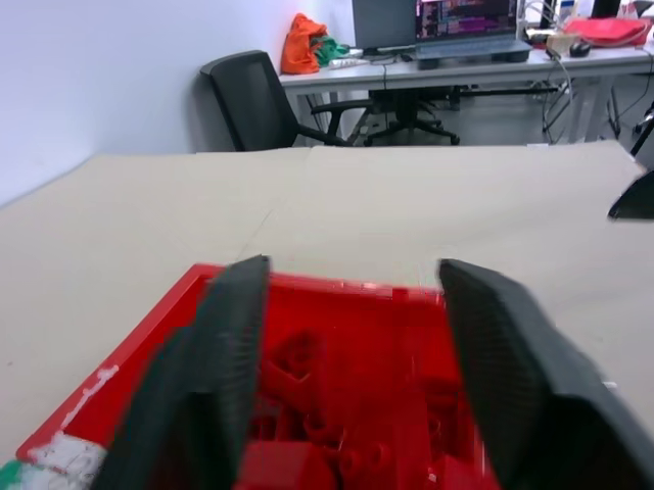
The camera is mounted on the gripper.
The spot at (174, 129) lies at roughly 87.9 cm from the camera.
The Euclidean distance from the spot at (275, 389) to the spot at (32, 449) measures 10.5 cm.
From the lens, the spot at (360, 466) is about 16.5 cm away.
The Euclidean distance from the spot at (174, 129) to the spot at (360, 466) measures 86.7 cm.
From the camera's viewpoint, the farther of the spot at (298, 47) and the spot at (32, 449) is the spot at (298, 47).
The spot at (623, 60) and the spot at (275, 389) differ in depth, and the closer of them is the spot at (275, 389).
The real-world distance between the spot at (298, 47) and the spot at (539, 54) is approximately 76.0 cm.
